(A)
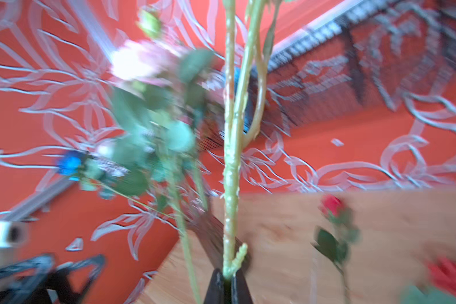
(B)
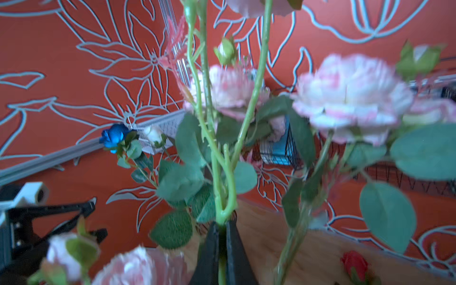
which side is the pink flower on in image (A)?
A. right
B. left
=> B. left
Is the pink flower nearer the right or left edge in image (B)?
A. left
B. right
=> B. right
